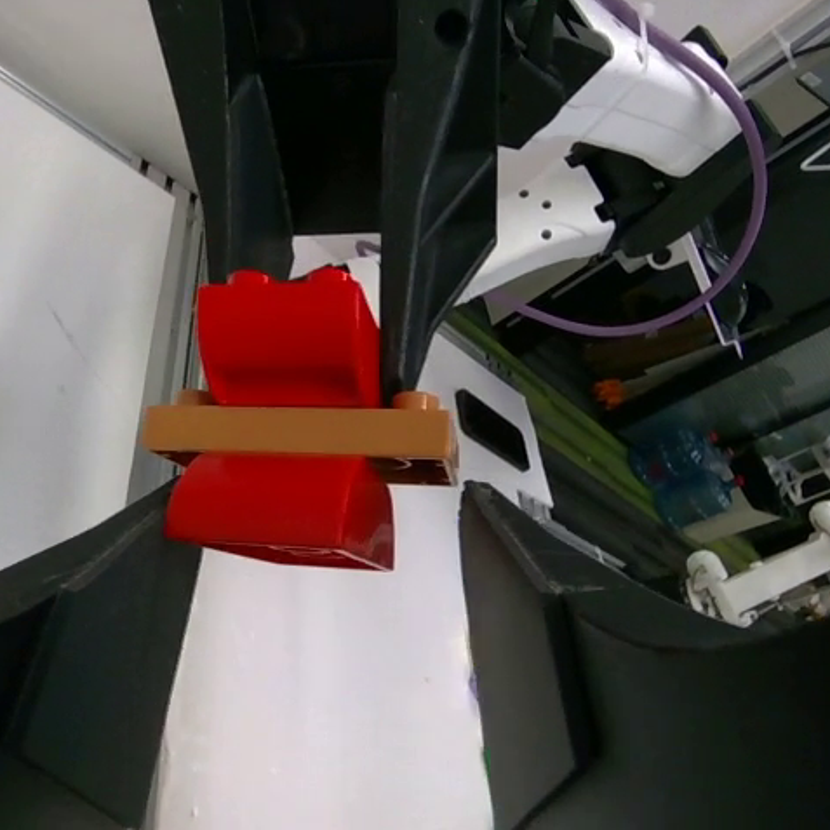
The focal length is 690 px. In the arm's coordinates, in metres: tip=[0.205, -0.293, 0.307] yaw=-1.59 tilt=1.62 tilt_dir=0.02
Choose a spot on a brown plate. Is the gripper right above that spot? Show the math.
Brown plate: pixel (300, 430)
Going straight down, the gripper lands at: (323, 495)
Gap right in the picture ≈ -0.017 m
Gap up in the picture ≈ 0.001 m
Picture right, in the arm's axes = (cos(yaw), sin(yaw)) = (cos(-1.59), sin(-1.59)) = (-0.019, -1.000)
Picture up, in the arm's axes = (-sin(yaw), cos(yaw)) = (1.000, -0.019)
Move = gap right × picture right + gap up × picture up = -0.017 × (-0.019, -1.000) + 0.001 × (1.000, -0.019) = (0.001, 0.017) m
Target = tip + move = (0.205, -0.293) + (0.001, 0.017) = (0.206, -0.276) m
Length of the move = √(0.001² + 0.017²) = 0.017 m
Lined up (within 0.02 m)? 0.017 < 0.02, so yes
